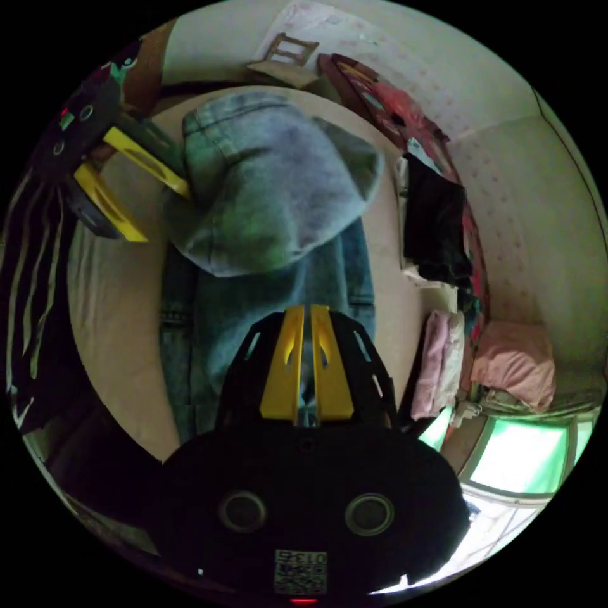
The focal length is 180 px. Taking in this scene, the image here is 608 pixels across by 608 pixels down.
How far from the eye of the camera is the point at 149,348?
16.8cm

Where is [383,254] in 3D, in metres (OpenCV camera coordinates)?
(0.169, -0.119, 0.357)

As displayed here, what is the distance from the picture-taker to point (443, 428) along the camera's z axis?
448 mm

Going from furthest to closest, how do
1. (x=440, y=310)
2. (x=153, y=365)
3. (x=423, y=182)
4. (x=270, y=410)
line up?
1. (x=440, y=310)
2. (x=423, y=182)
3. (x=153, y=365)
4. (x=270, y=410)

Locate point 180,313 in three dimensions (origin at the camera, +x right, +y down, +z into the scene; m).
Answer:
(-0.142, 0.005, 0.174)

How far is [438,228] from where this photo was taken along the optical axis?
348 mm

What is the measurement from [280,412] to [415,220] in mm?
504

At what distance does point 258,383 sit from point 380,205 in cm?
45.2

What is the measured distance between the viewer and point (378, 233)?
35.4 cm

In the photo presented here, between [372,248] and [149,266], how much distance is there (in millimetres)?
385

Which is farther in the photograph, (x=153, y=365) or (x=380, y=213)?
(x=380, y=213)

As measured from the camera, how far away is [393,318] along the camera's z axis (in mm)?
364

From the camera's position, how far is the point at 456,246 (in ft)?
1.199

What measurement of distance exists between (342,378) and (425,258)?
41.8 cm

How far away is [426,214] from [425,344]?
0.345 m

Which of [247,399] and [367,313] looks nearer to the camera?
[247,399]

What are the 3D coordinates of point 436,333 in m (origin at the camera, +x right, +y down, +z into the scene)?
(0.345, 0.064, 0.397)

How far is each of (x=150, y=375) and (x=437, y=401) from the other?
649 mm

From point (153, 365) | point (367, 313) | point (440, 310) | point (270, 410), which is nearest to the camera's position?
point (270, 410)

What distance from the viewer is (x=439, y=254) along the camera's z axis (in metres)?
0.342

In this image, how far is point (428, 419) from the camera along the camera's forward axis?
40.2cm

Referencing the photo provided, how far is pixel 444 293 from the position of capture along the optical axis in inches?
19.52

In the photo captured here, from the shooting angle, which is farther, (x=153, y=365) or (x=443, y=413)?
(x=443, y=413)
